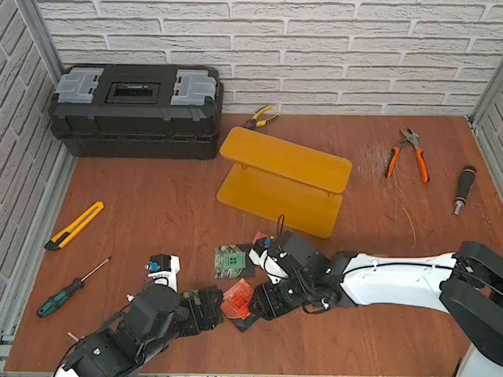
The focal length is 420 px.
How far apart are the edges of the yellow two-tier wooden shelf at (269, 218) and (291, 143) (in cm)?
19.3
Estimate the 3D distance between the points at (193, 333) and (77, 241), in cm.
41.1
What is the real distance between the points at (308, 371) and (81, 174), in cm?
73.4
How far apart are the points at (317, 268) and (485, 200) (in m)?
0.587
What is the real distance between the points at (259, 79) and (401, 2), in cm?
40.9
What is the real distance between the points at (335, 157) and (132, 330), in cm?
55.3
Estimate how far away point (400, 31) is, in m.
1.058
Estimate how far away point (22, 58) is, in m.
0.991
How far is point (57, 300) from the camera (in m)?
0.862
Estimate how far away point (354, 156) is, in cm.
113.7
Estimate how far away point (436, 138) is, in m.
1.192
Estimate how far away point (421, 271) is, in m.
0.541
